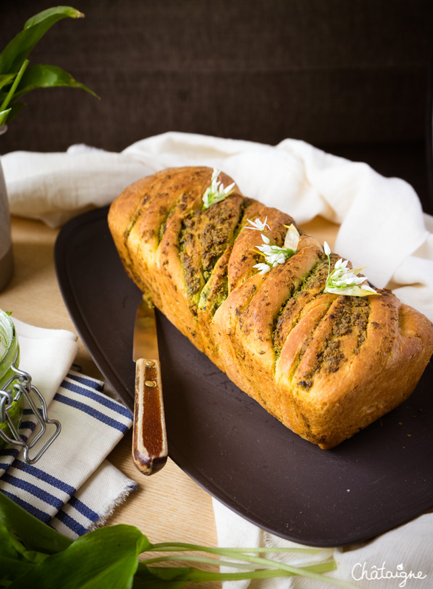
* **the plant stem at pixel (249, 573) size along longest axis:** 6.1 inches.
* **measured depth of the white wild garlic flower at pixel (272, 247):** 29.4 inches.
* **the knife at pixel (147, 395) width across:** 0.9 inches.
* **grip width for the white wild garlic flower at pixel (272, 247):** 1.6 inches.
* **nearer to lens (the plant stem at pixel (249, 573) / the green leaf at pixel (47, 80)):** The plant stem.
